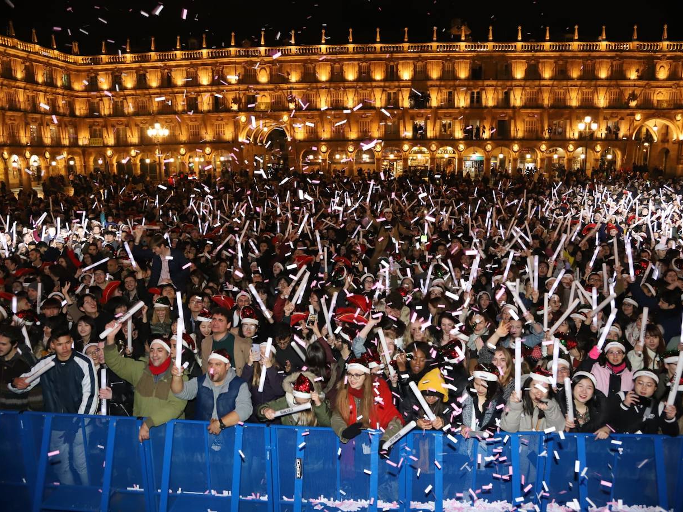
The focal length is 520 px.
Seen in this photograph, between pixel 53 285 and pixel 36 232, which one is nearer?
pixel 53 285

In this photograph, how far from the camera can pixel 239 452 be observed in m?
4.68

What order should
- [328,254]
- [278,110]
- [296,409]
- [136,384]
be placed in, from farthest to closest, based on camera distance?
[278,110] > [328,254] > [136,384] > [296,409]

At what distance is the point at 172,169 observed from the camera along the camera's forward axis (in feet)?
162

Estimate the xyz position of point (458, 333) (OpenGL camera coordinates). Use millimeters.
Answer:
(1275, -850, -5626)

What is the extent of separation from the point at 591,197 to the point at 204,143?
3634 cm

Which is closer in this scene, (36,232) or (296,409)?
(296,409)

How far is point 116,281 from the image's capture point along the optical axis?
830 cm

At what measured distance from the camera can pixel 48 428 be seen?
488 centimetres

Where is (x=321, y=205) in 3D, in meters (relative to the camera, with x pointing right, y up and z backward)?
(-0.72, 1.80, -18.60)

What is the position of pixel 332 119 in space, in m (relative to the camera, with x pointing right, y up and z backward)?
(-0.82, 12.51, -47.51)

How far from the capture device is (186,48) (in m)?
48.0

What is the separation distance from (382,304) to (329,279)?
5.41 feet

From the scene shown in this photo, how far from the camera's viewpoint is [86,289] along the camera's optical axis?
26.4 feet

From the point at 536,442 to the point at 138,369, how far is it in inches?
155

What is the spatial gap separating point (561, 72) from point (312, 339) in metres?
47.6

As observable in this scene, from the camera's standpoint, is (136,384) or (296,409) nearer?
(296,409)

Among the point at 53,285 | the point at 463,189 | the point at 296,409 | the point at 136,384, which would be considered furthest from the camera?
the point at 463,189

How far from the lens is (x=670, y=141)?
46.9m

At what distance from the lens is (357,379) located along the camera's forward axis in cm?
474

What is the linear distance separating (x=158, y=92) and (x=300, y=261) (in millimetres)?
44521

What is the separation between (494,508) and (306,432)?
1846mm

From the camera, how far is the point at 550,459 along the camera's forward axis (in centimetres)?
457
